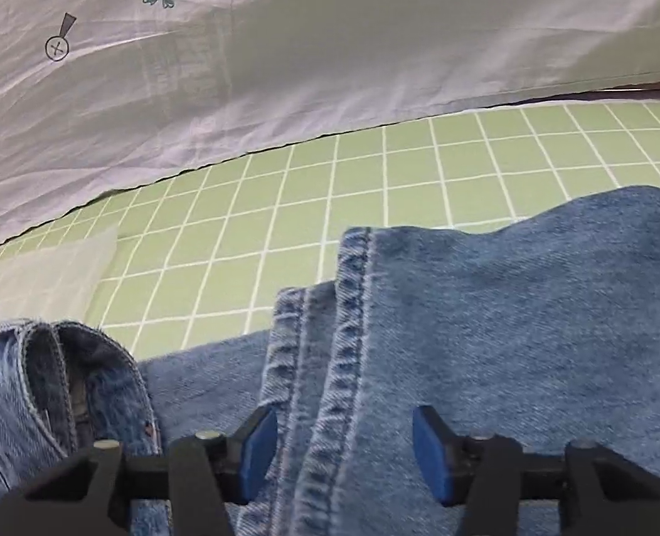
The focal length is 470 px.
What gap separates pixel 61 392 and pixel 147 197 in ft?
0.82

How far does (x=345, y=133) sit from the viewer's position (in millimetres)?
376

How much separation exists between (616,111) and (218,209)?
0.33 m

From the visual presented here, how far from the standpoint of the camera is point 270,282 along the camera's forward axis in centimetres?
27.0

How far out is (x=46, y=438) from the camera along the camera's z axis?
0.15 meters

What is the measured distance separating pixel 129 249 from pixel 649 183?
376 millimetres

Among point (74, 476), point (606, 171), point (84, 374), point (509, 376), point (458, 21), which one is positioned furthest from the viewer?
point (458, 21)

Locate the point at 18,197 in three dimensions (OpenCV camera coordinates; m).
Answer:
(-0.353, -0.086, 0.442)

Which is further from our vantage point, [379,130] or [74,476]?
[379,130]

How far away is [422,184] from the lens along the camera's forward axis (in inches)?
11.84

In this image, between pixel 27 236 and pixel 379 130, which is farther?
pixel 27 236

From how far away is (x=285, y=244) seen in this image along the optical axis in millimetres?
291

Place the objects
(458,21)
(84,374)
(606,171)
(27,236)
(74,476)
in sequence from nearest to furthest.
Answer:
1. (74,476)
2. (84,374)
3. (606,171)
4. (458,21)
5. (27,236)

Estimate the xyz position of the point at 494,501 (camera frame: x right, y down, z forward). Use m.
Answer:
(0.026, 0.037, 0.065)

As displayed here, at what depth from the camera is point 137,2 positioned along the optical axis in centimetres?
32.3

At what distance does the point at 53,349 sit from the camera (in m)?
0.18

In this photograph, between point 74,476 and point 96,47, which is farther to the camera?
point 96,47

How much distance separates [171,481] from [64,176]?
464mm

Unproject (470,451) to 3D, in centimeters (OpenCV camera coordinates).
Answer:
(2.9, 3.8, 8.9)

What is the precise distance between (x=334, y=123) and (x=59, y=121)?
0.912ft

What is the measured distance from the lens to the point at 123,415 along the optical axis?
0.20 metres

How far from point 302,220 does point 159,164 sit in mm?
193

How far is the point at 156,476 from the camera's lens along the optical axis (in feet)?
0.27
